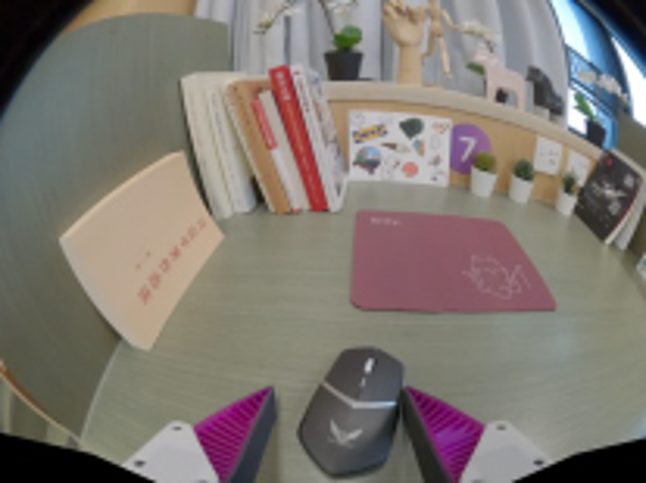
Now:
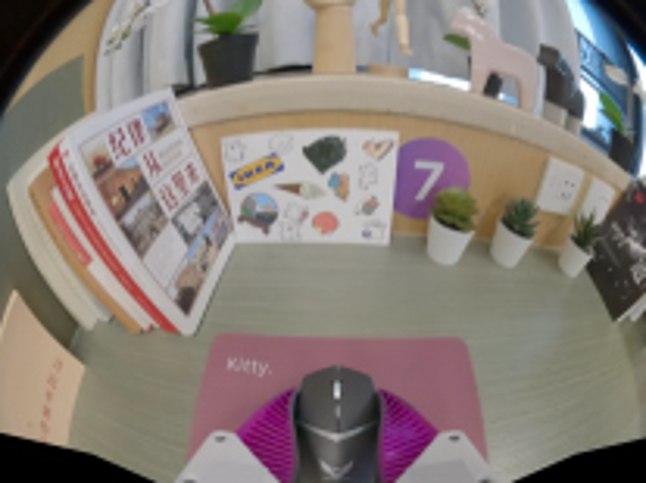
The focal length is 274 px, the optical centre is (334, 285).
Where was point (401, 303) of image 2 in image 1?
[463, 207]
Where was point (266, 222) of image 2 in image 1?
[372, 167]
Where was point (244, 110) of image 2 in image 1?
[366, 96]
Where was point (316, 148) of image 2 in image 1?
[407, 123]
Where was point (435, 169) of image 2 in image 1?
[471, 142]
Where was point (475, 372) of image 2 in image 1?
[514, 235]
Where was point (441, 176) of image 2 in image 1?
[475, 146]
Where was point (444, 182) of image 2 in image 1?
[477, 150]
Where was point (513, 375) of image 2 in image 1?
[536, 241]
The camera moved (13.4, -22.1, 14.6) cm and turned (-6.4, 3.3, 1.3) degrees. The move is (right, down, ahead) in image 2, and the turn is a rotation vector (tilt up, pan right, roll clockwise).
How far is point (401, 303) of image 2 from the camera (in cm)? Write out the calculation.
In image 1: (463, 207)
Lens distortion: too large to triangulate
Depth by eye ≈ 30.0 cm
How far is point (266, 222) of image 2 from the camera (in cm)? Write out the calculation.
In image 1: (372, 167)
Lens distortion: too large to triangulate
Depth by eye ≈ 35.3 cm
